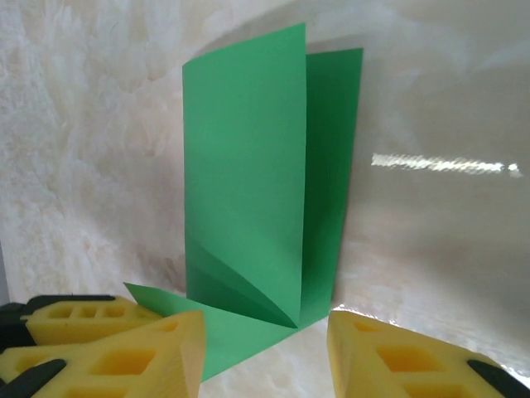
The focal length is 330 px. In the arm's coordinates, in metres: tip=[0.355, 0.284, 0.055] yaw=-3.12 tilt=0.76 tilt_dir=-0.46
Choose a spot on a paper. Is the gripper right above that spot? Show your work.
Paper: at (248, 182)
Spot straight below the gripper: (338, 283)
Offset right in the image ≈ -0.042 m
Offset up in the image ≈ 0.038 m
Image right, in the arm's axes = (cos(yaw), sin(yaw)) = (cos(-3.12), sin(-3.12)) = (-1.000, -0.022)
Image up, in the arm's axes = (-sin(yaw), cos(yaw)) = (0.022, -1.000)
Move = offset right × image right + offset up × image up = -0.042 × (-1.000, -0.022) + 0.038 × (0.022, -1.000) = (0.043, -0.037) m
New position = tip + move = (0.355, 0.284) + (0.043, -0.037) = (0.398, 0.247) m
Distance to move = √(0.043² + (-0.037)²) = 0.057 m
Lined up (within 0.02 m)? 0.057 ≥ 0.02, so no
